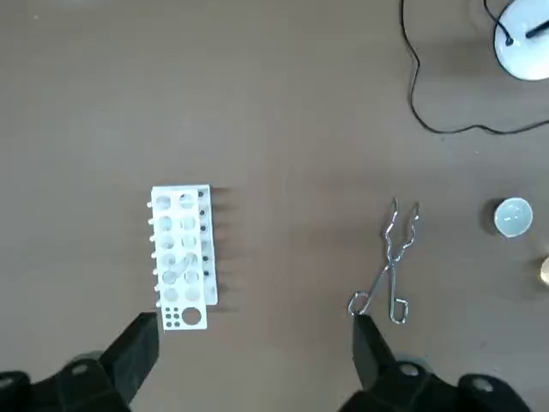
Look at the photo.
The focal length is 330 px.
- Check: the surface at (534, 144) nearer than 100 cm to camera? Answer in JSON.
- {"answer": true}
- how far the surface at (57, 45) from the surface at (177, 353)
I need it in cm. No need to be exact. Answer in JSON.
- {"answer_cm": 58}
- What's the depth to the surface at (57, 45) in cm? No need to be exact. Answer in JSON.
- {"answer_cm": 55}
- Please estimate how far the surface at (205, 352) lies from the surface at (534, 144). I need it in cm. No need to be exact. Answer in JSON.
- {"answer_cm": 70}
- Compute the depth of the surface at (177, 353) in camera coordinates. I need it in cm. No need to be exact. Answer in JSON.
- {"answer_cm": 64}
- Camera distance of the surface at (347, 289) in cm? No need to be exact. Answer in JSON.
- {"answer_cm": 61}
